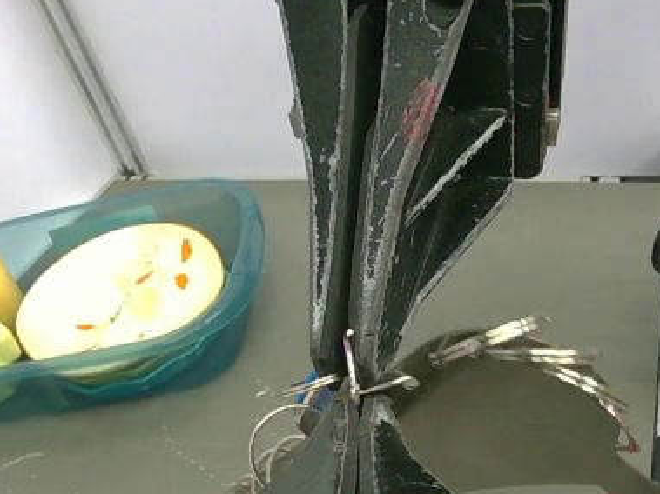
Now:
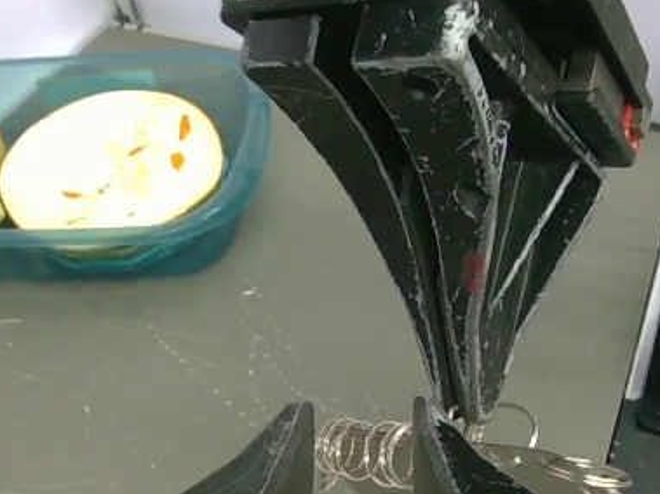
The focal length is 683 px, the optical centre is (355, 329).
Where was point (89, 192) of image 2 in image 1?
[101, 322]
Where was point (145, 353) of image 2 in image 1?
[165, 466]
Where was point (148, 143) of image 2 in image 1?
[154, 270]
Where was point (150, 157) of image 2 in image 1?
[156, 282]
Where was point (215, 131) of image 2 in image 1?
[214, 249]
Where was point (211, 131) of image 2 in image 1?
[211, 249]
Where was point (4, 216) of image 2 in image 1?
[21, 353]
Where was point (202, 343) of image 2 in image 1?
[220, 448]
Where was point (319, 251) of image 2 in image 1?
hidden
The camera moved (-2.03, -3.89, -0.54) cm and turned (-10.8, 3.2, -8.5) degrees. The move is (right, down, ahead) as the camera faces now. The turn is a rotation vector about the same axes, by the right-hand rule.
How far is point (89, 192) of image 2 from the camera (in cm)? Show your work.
Same point in image 1: (101, 322)
Lens distortion: small
With the camera's turn undone = (101, 322) rotated by (10.8, -3.2, 8.5) degrees = (63, 147)
Disparity in y = 147 − 192 = -45 px
Pixels from centre = 147 − 329 = -182 px
Depth = (focal length × move down − pixels from centre × move ahead) ÷ disparity = (683 × (-3.89) − (-182) × (-0.54)) ÷ (-45) = (-2656.87 − 98.28) ÷ (-45) = -2755.15 ÷ (-45) = 61.2 cm
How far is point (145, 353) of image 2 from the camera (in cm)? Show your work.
Same point in image 1: (165, 466)
Lens distortion: small
With the camera's turn undone = (165, 466) rotated by (10.8, -3.2, 8.5) degrees = (118, 305)
Disparity in y = 305 − 353 = -48 px
Pixels from centre = 305 − 329 = -24 px
Depth = (focal length × move down − pixels from centre × move ahead) ÷ disparity = (683 × (-3.89) − (-24) × (-0.54)) ÷ (-48) = (-2656.87 − 12.96) ÷ (-48) = -2669.83 ÷ (-48) = 55.6 cm
